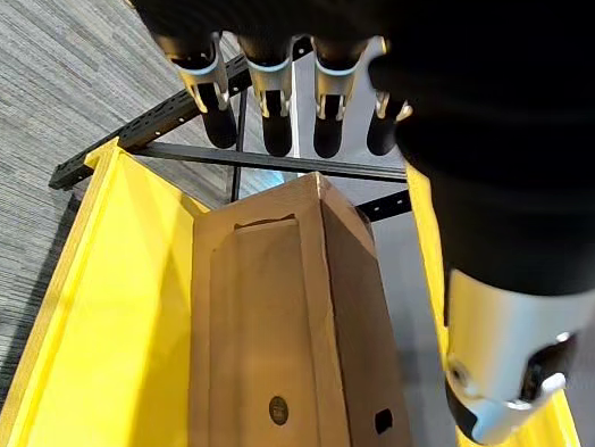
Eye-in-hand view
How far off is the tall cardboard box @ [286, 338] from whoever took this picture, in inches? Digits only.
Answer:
18.1
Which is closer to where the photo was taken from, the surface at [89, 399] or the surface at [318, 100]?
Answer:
surface at [318, 100]
